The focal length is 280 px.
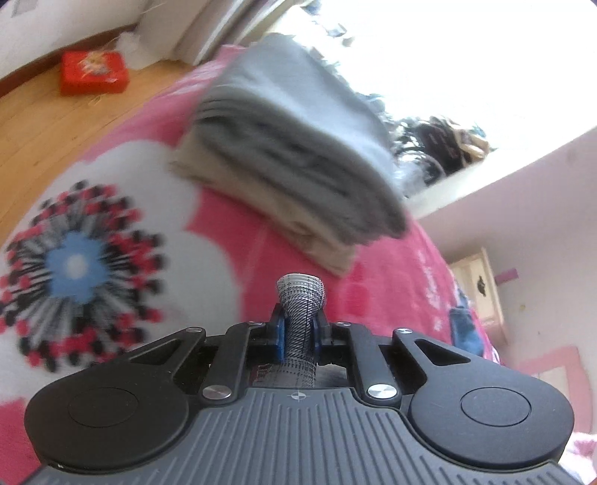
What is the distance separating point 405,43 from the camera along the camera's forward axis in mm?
1945

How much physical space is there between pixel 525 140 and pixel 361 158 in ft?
6.64

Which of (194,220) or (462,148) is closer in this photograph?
(194,220)

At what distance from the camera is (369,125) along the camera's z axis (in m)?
0.32

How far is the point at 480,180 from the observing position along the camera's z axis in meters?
1.52

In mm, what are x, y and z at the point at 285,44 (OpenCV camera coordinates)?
(-15, -244, 274)

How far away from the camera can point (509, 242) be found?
1.59 meters

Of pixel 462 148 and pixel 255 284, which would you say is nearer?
pixel 255 284

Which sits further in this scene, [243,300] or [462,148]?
[462,148]

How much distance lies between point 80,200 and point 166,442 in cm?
17.8

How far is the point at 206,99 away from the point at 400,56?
2637mm

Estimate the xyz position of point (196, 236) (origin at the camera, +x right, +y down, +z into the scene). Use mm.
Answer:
(-76, -9, 203)

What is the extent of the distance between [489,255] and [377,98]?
144.3 cm

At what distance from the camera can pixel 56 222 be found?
0.14 meters

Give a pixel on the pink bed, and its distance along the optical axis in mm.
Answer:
(377, 276), 387 mm

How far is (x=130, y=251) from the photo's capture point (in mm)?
163

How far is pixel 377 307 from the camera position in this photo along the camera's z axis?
36.0cm

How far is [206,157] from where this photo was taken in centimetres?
21.5
